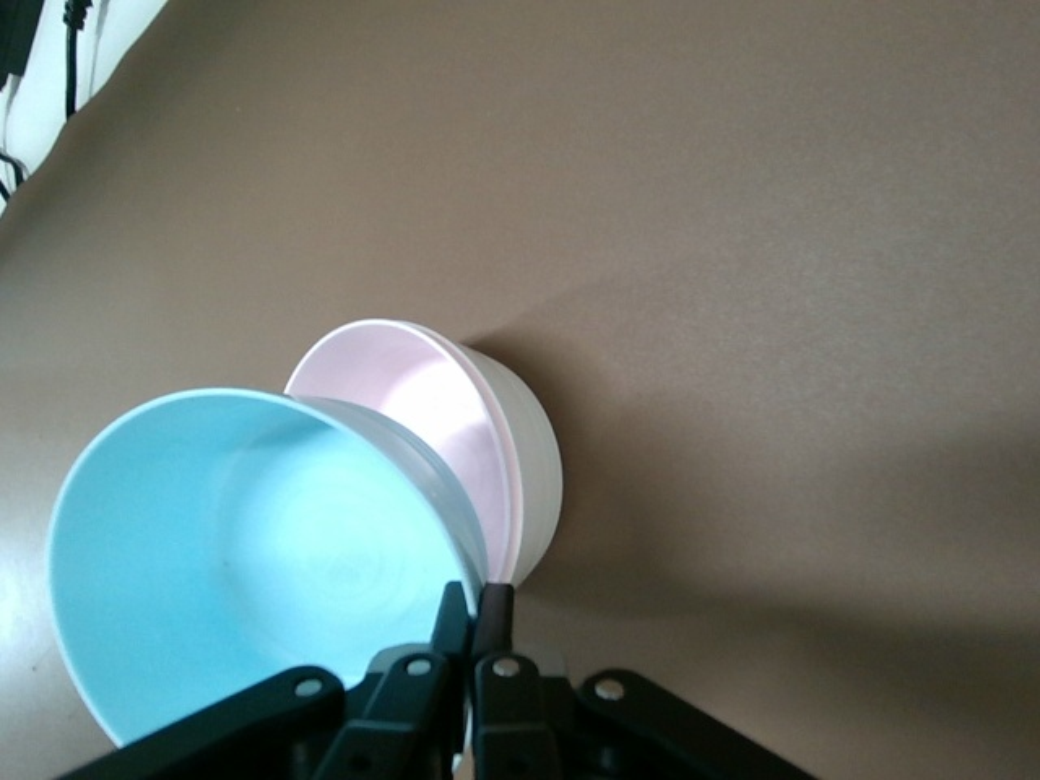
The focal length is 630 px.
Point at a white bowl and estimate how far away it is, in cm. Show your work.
Location: (537, 472)
Endpoints: (339, 327), (555, 527)
Size in pixels = sqrt((555 - 339)**2 + (527 - 327)**2) = 294 px
Physical size ~ 10.8 cm
Depth = focal length * physical size / size in pixels = 630 * 10.8 / 294 = 23.1 cm
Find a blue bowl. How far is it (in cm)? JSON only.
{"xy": [244, 554], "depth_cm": 19.0}
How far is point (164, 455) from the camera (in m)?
0.167
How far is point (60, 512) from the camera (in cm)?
15.5
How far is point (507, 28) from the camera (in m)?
0.251
